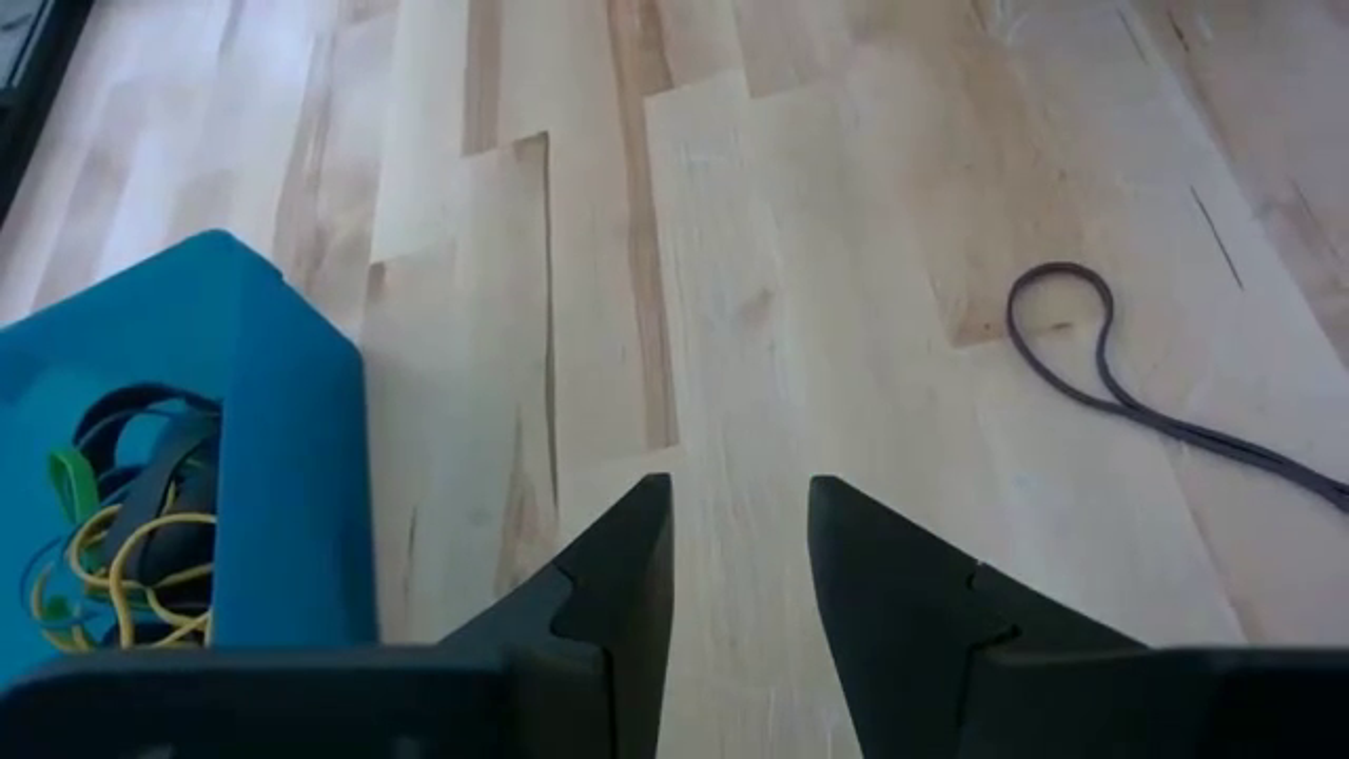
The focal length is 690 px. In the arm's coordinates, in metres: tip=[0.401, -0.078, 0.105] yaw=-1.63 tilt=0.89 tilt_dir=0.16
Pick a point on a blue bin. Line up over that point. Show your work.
Blue bin: pixel (190, 464)
Where the gripper would land: (809, 616)
Error right in the picture ≈ -0.204 m
Error up in the picture ≈ 0.055 m
Picture right, in the arm's axes = (cos(yaw), sin(yaw)) = (cos(-1.63), sin(-1.63)) = (-0.059, -0.998)
Picture up, in the arm's axes = (-sin(yaw), cos(yaw)) = (0.998, -0.059)
Move = error right × picture right + error up × picture up = -0.204 × (-0.059, -0.998) + 0.055 × (0.998, -0.059) = (0.067, 0.200) m
New position = tip + move = (0.401, -0.078) + (0.067, 0.200) = (0.468, 0.122) m
Distance to move = √(0.067² + 0.200²) = 0.211 m
Lined up already (within 0.02 m)? 0.211 ≥ 0.02, so no
